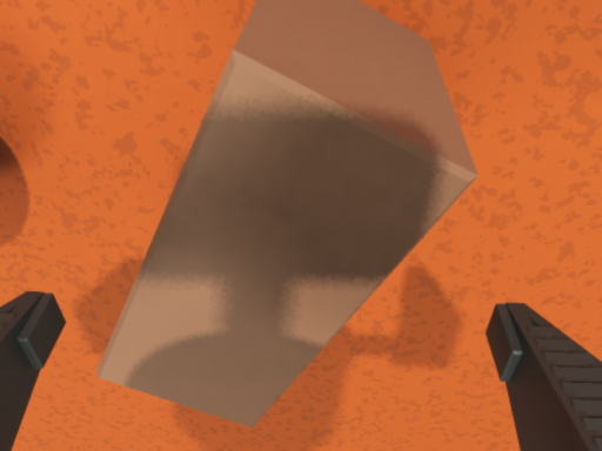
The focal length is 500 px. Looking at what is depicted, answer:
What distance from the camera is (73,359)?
273mm

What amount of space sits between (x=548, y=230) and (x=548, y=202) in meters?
0.01

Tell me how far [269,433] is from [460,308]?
0.15 m

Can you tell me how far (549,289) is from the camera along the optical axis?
21.5 centimetres

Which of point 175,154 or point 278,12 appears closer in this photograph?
point 278,12

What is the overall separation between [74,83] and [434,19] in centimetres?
11.9

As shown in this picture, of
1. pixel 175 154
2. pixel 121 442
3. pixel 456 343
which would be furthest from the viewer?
pixel 121 442

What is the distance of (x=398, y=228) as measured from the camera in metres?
0.10

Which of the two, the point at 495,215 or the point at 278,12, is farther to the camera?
the point at 495,215

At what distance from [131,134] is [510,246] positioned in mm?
153

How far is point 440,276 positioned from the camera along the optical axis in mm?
215

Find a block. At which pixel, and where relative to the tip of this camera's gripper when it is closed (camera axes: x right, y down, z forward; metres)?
[289, 206], offset (0.005, -0.025, -0.020)

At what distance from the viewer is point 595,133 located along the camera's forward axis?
0.17 m

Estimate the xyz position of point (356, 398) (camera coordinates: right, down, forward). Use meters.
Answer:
(0.031, 0.095, 0.277)

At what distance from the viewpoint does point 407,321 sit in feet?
0.77

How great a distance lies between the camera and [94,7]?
0.508 ft

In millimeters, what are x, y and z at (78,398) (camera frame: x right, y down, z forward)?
(-132, 103, 298)

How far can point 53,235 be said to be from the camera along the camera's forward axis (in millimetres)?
216
